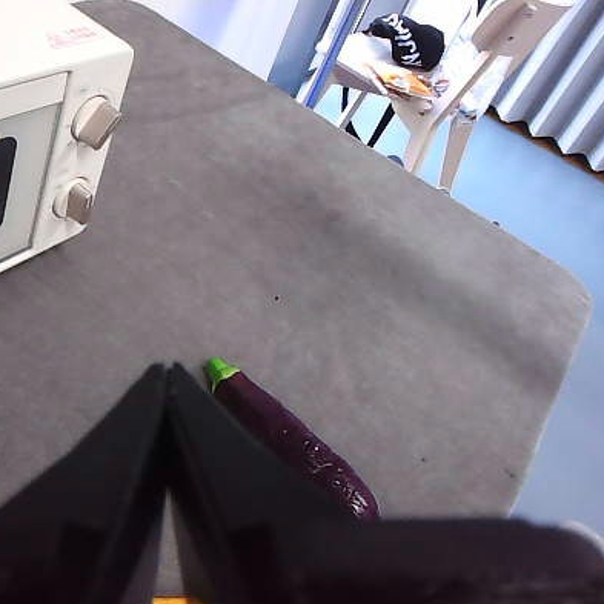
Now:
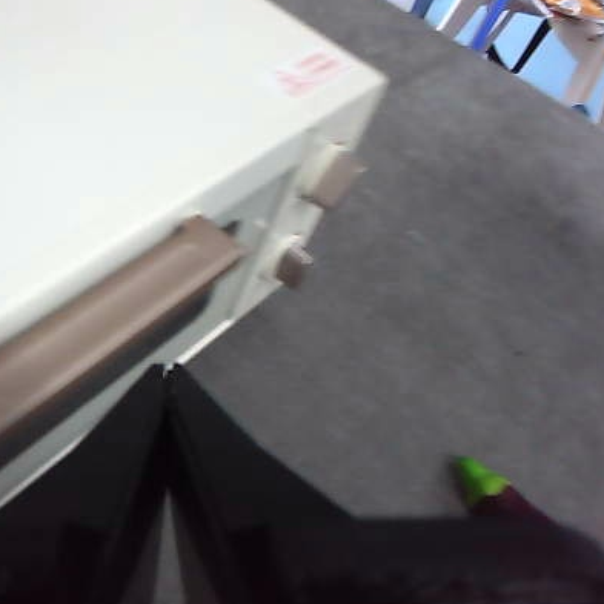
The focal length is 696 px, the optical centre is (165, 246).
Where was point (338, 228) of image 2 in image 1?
[143, 204]
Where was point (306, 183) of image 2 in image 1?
[77, 124]
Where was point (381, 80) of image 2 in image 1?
[128, 49]
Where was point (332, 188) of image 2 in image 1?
[97, 129]
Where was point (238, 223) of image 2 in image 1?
[14, 141]
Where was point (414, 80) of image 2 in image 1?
[227, 108]
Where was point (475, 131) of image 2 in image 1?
[271, 146]
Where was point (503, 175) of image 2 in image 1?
[288, 178]
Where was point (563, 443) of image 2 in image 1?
[300, 359]
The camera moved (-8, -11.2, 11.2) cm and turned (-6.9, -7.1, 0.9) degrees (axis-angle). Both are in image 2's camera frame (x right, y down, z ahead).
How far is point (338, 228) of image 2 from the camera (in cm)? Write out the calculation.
Same point in image 1: (143, 204)
Lens distortion: small
Without the rotation = (143, 204) rotated by (6.9, 7.1, -0.9) degrees = (229, 118)
Parallax in y = 118 - 228 = -110 px
Pixels from centre = 118 - 246 = -128 px
Depth = (focal length · move down - pixels from centre · move ahead) / parallax = (696 · (-11.2) - (-128) · 11.2) / (-110) = (-7795.2 - (-1433.6)) / (-110) = -6361.6 / (-110) = 57.8 cm
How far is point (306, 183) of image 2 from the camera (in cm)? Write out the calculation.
Same point in image 1: (77, 124)
Lens distortion: small
Without the rotation = (77, 124) rotated by (6.9, 7.1, -0.9) degrees = (160, 37)
Parallax in x = 160 - 306 = -146 px
Pixels from centre = 160 - 165 = -5 px
Depth = (focal length · move right - pixels from centre · move ahead) / parallax = (696 · (-8) - (-5) · 11.2) / (-146) = (-5568 - (-56)) / (-146) = -5512 / (-146) = 37.8 cm
